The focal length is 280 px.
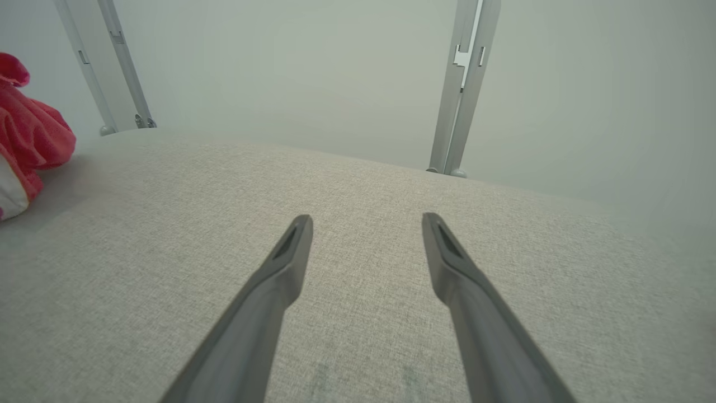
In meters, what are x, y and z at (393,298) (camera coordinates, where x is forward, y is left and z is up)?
(0.188, -0.025, -0.067)

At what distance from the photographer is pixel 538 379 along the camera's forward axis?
5.4 centimetres

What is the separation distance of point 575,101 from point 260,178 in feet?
1.811

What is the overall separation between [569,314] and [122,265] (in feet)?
1.066

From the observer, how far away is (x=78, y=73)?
66.5cm

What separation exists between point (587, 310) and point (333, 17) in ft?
1.990

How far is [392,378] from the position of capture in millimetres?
147

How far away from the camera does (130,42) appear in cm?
74.0

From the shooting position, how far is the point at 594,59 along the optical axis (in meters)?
0.439

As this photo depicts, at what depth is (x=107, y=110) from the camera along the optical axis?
2.445ft

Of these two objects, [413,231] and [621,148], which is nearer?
[413,231]

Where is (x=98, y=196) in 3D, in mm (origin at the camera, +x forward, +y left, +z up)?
(284, 275, 5)

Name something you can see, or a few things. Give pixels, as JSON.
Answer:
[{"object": "garment", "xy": [28, 135]}]

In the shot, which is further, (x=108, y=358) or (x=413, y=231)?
(x=413, y=231)

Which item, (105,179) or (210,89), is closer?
(105,179)

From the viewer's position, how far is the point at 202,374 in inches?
2.17

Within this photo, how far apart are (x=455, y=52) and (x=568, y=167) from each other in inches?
12.63

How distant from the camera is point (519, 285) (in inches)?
7.82
